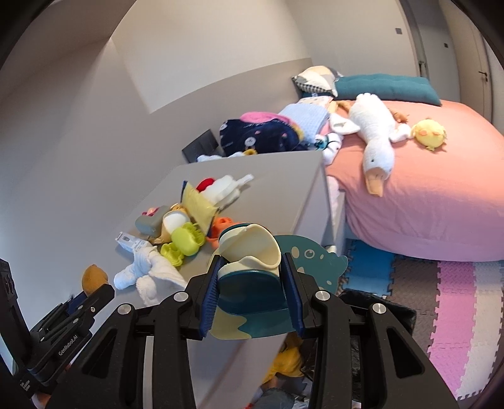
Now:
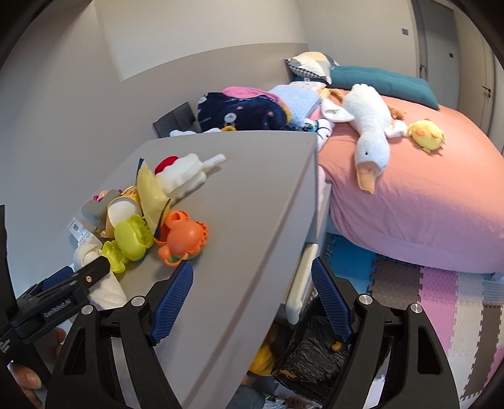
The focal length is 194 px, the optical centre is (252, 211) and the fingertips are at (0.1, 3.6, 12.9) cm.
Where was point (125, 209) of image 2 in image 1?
[177, 219]
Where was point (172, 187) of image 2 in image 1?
[215, 201]
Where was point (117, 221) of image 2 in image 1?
[172, 228]
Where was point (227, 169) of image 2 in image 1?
[255, 186]
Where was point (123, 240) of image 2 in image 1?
[180, 241]
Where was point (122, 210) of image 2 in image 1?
[175, 220]
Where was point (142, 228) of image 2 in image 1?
[194, 232]
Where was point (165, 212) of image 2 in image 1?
[215, 217]
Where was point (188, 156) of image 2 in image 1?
[224, 177]
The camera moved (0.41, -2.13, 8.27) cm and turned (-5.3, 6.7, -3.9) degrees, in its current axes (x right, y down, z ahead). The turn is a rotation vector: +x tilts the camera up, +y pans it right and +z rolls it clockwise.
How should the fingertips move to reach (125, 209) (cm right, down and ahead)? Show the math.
In image 1: (177, 219)
Lens distortion: too large to triangulate
Depth ~ 21.7 cm
Right of the camera ~ -16.8 cm
Down from the camera ~ -0.3 cm
From the fingertips = (right, down, depth) - fingertips = (-16.8, -0.3, 21.7) - (0.1, 3.6, 12.9) = (-16.9, -3.9, 8.8) cm
Between the fingers? no
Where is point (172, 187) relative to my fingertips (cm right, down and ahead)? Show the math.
In image 1: (215, 201)
Lens distortion: too large to triangulate
Depth ~ 23.3 cm
Right of the camera ~ -10.3 cm
Down from the camera ~ -3.2 cm
From the fingertips = (right, down, depth) - fingertips = (-10.3, -3.2, 23.3) - (0.1, 3.6, 12.9) = (-10.4, -6.8, 10.4) cm
Between the fingers? no
